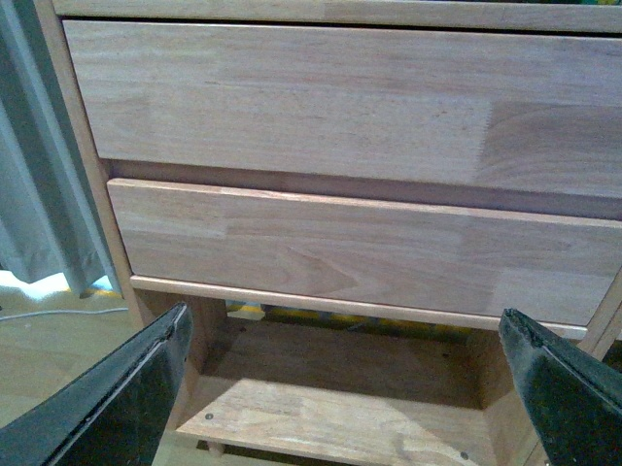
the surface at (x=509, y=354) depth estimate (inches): 3.9
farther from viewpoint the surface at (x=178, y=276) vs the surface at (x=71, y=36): surface at (x=178, y=276)
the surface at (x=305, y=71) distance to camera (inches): 13.1
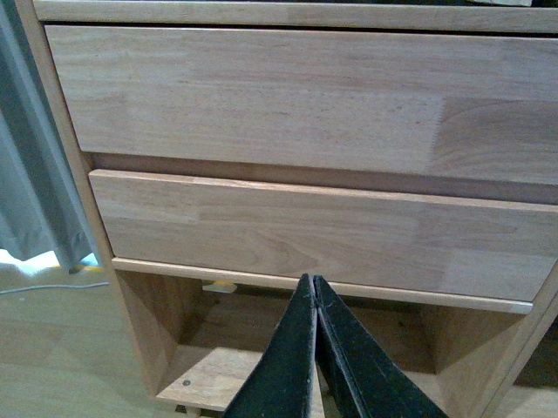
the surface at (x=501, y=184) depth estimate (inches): 13.9
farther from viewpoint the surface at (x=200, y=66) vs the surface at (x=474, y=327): surface at (x=474, y=327)
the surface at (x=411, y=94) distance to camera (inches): 12.3
